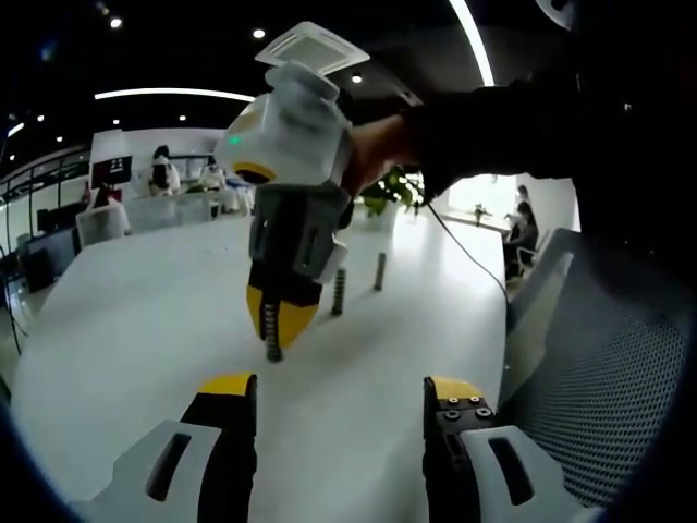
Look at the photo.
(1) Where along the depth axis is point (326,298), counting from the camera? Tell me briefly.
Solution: Looking through the camera, point (326,298) is about 12.8 in away.
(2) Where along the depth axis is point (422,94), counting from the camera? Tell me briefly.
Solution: Looking through the camera, point (422,94) is about 112.2 in away.
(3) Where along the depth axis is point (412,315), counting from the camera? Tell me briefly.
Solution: Looking through the camera, point (412,315) is about 11.6 in away.
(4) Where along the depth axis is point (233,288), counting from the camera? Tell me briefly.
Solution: Looking through the camera, point (233,288) is about 12.9 in away.
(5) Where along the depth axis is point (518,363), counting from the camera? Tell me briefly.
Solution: Looking through the camera, point (518,363) is about 8.1 in away.
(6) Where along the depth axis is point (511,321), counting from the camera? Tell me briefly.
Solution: Looking through the camera, point (511,321) is about 11.8 in away.
